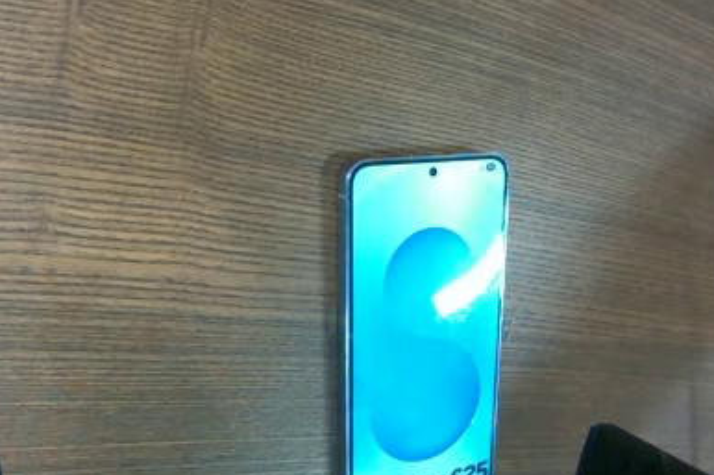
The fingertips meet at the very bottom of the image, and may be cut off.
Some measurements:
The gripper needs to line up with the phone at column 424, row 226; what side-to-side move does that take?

48 millimeters to the right

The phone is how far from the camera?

219 millimeters

